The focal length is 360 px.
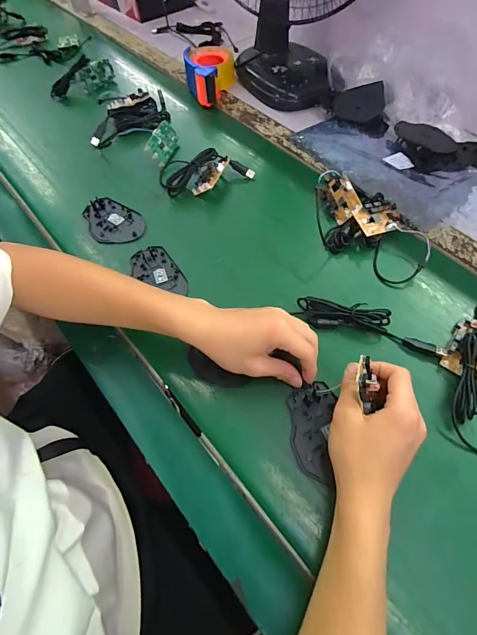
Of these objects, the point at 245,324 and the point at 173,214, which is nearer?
the point at 245,324

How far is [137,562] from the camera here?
49.4 centimetres

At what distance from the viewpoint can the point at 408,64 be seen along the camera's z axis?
61.6 centimetres

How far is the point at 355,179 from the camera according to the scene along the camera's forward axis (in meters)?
0.559

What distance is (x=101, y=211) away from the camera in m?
0.567

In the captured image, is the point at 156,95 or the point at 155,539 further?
the point at 156,95

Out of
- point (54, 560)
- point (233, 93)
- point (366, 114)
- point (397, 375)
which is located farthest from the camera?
point (233, 93)

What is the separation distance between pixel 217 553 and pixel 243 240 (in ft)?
1.236

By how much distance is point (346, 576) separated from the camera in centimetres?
28.7

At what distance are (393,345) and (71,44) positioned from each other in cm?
104.4

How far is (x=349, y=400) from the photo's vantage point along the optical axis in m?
0.345

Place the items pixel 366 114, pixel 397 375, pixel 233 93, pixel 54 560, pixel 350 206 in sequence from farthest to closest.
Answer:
1. pixel 233 93
2. pixel 366 114
3. pixel 350 206
4. pixel 54 560
5. pixel 397 375

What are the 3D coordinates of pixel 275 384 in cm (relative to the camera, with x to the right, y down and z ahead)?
(4.2, 7.3, 41.5)

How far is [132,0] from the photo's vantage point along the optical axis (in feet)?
2.827

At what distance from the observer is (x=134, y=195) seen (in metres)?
0.586

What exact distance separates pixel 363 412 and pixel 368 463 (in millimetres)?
46

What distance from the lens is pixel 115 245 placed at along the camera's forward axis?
1.744 ft

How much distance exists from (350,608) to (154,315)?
0.290 meters

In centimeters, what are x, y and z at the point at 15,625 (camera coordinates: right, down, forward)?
(-17.4, 23.8, 31.1)

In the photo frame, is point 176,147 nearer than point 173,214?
No

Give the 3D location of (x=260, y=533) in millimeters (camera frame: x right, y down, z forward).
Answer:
(20, 191, 342)

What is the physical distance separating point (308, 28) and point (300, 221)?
0.513m

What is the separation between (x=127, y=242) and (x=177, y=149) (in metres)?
0.233
